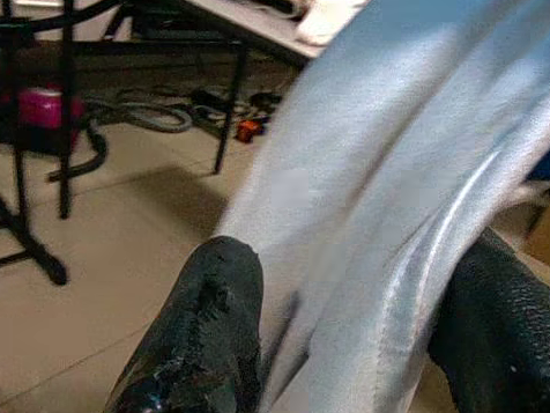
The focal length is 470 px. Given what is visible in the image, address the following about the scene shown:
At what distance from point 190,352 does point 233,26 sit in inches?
28.77

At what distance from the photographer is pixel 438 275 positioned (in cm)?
7.1

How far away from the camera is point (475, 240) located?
7.2 cm

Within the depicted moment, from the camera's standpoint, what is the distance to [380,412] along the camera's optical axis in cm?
7.3

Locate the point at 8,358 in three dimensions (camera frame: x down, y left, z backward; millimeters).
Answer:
(292, 510, -925)

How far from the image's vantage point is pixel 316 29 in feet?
2.45

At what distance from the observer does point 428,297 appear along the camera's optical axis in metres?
0.07

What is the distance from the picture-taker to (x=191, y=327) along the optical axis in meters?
0.07

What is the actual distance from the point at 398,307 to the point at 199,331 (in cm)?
3.1

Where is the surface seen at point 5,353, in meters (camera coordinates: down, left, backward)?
(0.285, 0.520, -0.931)

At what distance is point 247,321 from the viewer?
0.07 metres

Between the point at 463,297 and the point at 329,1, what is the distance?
82.1 centimetres

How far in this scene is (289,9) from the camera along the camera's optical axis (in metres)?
0.85
